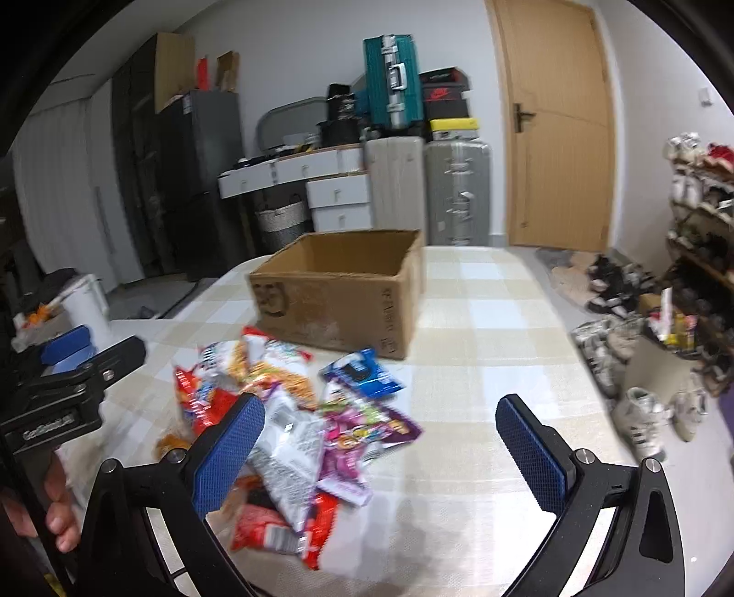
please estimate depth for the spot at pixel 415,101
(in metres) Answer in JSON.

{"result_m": 1.22}

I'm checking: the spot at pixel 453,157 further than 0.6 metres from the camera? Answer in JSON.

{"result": true}

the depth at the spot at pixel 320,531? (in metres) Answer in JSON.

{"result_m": 0.16}

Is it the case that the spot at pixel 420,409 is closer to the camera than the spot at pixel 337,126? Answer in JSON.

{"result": true}

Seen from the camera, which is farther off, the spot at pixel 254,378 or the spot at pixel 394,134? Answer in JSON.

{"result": "spot at pixel 394,134"}

